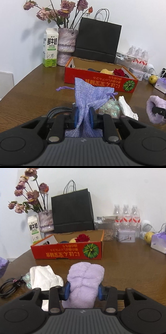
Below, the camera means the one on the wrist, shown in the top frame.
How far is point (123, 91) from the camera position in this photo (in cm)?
43.2

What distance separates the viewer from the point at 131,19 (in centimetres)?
58.3

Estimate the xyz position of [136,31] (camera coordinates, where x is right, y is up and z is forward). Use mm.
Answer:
(399, 390, 620)

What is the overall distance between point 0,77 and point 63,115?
3.410 feet

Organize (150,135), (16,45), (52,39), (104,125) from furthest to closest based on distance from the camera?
(16,45) > (52,39) > (104,125) > (150,135)

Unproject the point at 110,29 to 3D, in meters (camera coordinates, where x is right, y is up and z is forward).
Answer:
(0.160, 0.320, 0.528)

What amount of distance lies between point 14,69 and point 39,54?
0.296 metres

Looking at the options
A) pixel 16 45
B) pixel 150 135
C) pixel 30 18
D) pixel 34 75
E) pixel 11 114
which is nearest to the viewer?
pixel 150 135

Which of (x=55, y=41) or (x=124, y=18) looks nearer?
(x=55, y=41)

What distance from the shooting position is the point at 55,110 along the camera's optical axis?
25.2cm

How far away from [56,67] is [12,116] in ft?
1.378

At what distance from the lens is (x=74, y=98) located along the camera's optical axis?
0.338m

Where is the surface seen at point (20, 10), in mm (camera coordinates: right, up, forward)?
(-493, 573, 535)

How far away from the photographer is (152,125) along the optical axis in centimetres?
24.8

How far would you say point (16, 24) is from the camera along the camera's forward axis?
582 millimetres

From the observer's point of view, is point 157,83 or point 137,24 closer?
point 157,83

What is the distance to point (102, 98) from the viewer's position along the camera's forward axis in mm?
169

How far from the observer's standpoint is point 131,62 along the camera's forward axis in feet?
2.018

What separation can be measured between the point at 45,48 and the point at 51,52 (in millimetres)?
50

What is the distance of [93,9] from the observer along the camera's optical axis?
567 millimetres

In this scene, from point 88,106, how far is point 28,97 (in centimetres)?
23.5

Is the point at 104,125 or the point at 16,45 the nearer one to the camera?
the point at 104,125

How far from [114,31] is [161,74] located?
0.637 meters
